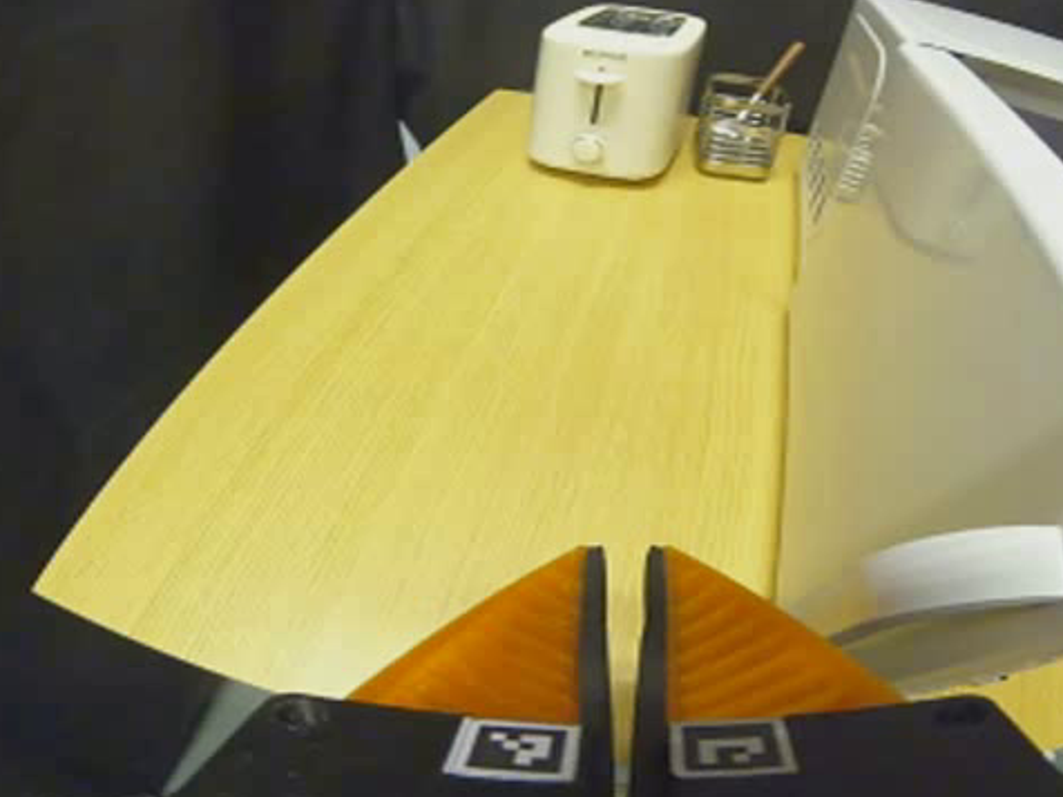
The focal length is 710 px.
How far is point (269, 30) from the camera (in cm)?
53.9
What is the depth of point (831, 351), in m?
0.34
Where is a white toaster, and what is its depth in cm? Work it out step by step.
Position in the image: (613, 88)
Edge pixels: (537, 77), (687, 102)
Span in pixels = sqrt((687 - 537)^2 + (102 - 77)^2) = 152 px
Actual span: about 12.5 cm
Depth = focal length * actual span / span in pixels = 710 * 12.5 / 152 = 58.4 cm
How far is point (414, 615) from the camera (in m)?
0.27
